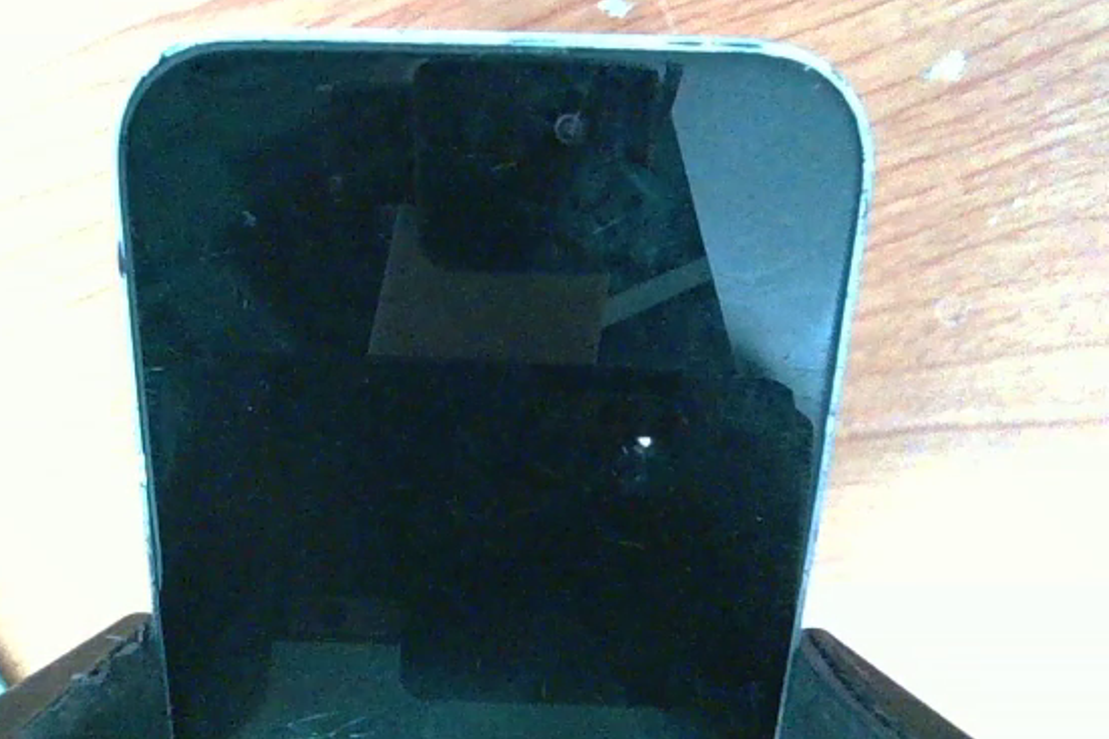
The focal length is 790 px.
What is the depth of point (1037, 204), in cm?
11.1
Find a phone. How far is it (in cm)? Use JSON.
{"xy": [490, 303], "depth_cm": 7.7}
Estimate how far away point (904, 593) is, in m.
0.12
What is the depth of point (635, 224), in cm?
7.4
